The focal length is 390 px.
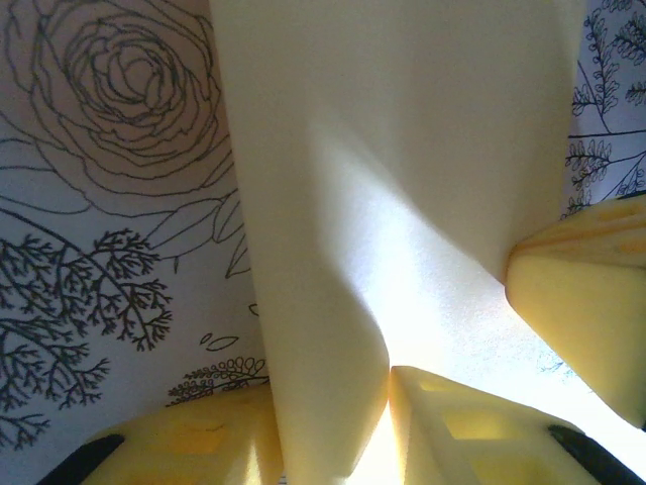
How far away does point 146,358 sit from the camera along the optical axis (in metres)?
0.073

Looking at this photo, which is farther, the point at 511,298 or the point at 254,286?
the point at 511,298

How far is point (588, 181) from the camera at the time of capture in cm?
11.1

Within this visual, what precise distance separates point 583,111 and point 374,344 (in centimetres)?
8.0

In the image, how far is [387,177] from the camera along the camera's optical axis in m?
0.081

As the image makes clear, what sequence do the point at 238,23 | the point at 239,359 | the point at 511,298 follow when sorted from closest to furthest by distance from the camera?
the point at 238,23 → the point at 239,359 → the point at 511,298

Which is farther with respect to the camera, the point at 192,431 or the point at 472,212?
the point at 472,212

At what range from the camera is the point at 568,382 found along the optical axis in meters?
0.140

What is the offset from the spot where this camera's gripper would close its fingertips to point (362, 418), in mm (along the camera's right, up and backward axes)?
(7, -8, -1)

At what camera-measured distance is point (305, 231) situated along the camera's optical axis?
0.077m

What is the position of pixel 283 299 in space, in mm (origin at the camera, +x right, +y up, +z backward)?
(-9, -11, -79)

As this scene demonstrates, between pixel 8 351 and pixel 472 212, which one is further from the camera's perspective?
pixel 472 212

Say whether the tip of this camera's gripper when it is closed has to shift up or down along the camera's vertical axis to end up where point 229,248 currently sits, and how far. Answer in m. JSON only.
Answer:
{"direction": "up", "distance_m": 0.033}

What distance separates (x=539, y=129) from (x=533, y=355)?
0.071 metres

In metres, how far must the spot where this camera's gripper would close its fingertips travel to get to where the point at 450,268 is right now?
0.040

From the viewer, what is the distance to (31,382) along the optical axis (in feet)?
0.217

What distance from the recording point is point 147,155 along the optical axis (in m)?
0.062

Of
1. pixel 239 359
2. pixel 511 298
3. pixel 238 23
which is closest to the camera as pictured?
pixel 238 23

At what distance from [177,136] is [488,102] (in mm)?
66

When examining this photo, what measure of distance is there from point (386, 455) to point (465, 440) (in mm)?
51

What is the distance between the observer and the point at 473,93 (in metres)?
0.084

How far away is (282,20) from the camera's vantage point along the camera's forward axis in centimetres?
6.4

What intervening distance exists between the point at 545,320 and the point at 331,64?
76 millimetres

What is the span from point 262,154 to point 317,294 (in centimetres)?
3.0

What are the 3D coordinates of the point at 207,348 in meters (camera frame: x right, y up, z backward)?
(-0.024, -0.021, -0.078)

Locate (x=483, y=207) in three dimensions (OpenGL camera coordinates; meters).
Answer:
(0.038, 0.009, -0.095)

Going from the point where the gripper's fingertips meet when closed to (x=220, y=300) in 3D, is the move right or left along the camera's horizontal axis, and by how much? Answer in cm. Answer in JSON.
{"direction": "left", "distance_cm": 2.2}
